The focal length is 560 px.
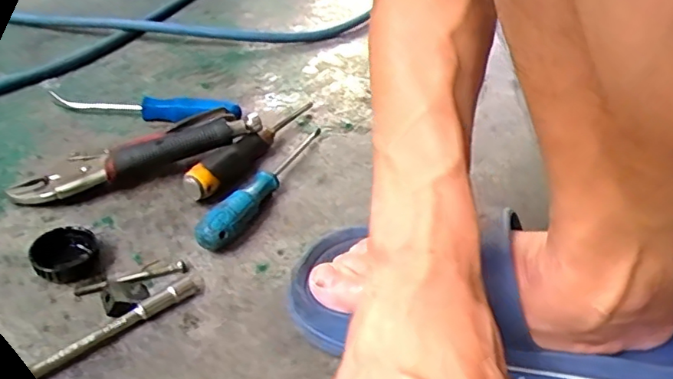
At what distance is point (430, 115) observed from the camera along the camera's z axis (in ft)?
0.968

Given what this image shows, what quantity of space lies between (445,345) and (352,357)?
49 mm

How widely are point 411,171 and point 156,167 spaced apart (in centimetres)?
28.4

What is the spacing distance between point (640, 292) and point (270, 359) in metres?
0.229

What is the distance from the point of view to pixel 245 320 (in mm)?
392

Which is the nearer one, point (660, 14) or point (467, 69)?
point (660, 14)

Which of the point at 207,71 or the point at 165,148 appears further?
the point at 207,71

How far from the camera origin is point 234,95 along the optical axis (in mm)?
646

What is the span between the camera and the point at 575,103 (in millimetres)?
239

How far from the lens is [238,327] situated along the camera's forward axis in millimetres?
389

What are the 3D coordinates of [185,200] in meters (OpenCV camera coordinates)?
(-0.131, 0.010, 0.483)

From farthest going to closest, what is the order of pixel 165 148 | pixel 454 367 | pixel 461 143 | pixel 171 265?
1. pixel 165 148
2. pixel 171 265
3. pixel 461 143
4. pixel 454 367

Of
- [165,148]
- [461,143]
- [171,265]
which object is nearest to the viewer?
[461,143]

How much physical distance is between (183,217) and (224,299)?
0.322 feet

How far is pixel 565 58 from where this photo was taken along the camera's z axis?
224 mm

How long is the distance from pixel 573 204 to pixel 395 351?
119mm

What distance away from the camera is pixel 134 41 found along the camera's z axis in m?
0.708

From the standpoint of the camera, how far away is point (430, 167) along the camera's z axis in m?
0.292

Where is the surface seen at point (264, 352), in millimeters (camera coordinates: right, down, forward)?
(-48, 109, 373)

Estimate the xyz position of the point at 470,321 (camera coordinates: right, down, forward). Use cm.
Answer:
(6.5, 6.4, 27.0)

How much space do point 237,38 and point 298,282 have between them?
0.460 m

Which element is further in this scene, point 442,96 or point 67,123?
point 67,123

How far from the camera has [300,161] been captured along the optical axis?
545 millimetres
